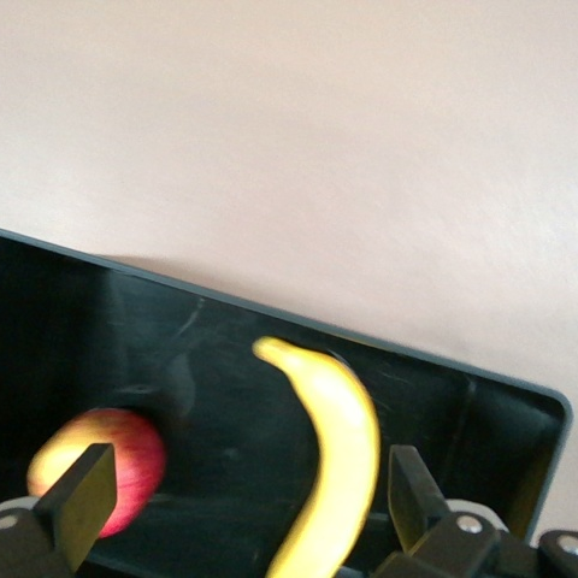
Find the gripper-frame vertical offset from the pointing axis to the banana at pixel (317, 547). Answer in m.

Go 0.110 metres down.

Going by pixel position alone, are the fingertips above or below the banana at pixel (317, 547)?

In the photo, the fingertips are above the banana at pixel (317, 547).

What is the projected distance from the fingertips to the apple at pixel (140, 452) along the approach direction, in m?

That'd be 0.125 metres.

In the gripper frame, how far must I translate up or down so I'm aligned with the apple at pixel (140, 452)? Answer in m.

Move 0.049 metres down.

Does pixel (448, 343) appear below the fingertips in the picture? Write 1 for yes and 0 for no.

0.

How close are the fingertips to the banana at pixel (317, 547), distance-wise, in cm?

About 16.7 centimetres.

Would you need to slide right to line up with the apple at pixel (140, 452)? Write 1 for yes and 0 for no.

0

